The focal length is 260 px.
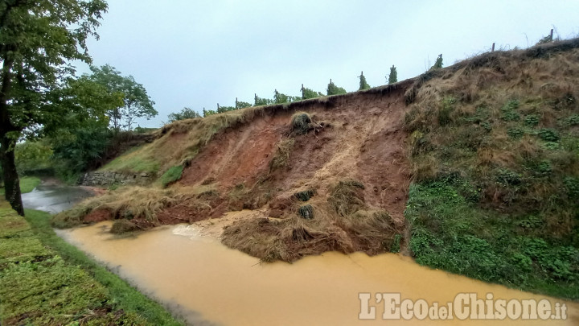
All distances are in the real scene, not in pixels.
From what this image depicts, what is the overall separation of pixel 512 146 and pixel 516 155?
0.39 m

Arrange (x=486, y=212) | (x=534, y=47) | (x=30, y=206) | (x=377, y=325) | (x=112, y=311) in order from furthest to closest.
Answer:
1. (x=30, y=206)
2. (x=534, y=47)
3. (x=486, y=212)
4. (x=377, y=325)
5. (x=112, y=311)

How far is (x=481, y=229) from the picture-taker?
5.84 meters

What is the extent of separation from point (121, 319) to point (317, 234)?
465cm

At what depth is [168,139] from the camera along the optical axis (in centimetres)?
1925

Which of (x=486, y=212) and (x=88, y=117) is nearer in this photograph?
(x=486, y=212)

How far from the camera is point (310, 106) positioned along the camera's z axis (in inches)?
552

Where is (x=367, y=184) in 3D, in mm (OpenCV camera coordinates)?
(2636, 730, 8797)

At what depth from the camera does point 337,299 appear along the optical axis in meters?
4.75

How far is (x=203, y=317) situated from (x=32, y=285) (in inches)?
94.3

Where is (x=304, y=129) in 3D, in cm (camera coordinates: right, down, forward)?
(72, -164, 1267)

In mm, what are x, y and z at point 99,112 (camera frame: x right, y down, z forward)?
(-6103, -1626, 8398)

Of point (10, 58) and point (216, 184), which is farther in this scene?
point (216, 184)

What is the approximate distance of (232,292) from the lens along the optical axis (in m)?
5.09

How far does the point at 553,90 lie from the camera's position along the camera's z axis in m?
7.70

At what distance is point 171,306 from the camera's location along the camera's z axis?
15.5 feet

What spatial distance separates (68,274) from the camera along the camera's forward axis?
13.0 feet

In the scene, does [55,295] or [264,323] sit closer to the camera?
[55,295]

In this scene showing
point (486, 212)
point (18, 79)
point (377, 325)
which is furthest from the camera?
point (18, 79)

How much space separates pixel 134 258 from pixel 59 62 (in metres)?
6.09

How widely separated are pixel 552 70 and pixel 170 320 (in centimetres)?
1241

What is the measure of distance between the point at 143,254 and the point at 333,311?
5328 millimetres

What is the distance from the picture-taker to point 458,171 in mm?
7172
